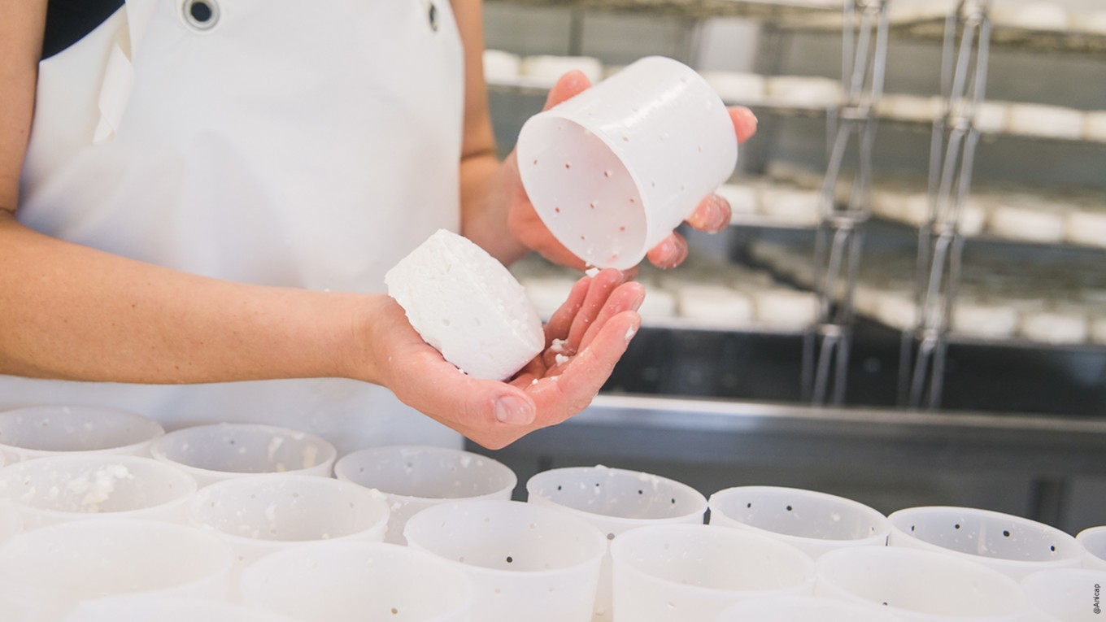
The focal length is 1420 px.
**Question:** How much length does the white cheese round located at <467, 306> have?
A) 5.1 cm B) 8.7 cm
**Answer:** B

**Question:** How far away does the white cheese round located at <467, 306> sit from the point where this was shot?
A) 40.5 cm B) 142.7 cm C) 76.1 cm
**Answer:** C

